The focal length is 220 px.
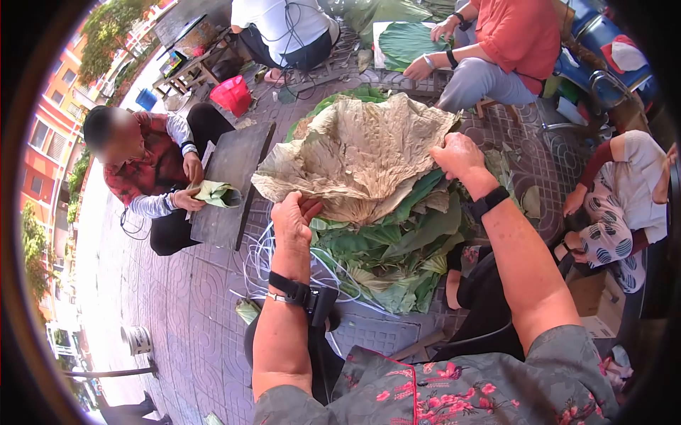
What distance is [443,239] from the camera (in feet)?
2.40

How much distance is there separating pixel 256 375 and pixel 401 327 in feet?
2.05

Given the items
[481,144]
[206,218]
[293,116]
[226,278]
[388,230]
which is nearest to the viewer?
[388,230]

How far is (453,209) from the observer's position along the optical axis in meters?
0.54

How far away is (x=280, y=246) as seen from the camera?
1.051ft

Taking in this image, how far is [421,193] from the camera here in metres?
0.41

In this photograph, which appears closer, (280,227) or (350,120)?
(280,227)

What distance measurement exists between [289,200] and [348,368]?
0.35m

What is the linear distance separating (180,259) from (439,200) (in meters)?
1.47

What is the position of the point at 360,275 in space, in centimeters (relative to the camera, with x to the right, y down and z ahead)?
(3.1, 22.1, 76.0)

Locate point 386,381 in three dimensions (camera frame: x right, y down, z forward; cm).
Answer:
(5.0, 24.1, 24.3)

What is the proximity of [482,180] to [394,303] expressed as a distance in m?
0.62

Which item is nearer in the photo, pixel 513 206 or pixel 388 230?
pixel 513 206

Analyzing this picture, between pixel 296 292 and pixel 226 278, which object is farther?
pixel 226 278

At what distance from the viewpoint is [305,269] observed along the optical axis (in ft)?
1.09

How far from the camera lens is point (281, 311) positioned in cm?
28.5

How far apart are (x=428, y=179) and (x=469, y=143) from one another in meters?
0.12

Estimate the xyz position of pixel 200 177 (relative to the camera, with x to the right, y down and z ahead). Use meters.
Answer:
(-0.571, -0.139, 0.670)

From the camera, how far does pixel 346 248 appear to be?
1.663 feet

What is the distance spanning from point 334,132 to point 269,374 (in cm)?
47.6

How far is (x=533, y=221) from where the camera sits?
715 millimetres

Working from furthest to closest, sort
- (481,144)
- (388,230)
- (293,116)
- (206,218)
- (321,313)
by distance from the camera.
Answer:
1. (293,116)
2. (481,144)
3. (206,218)
4. (388,230)
5. (321,313)

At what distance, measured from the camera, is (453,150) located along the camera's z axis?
30.6 cm
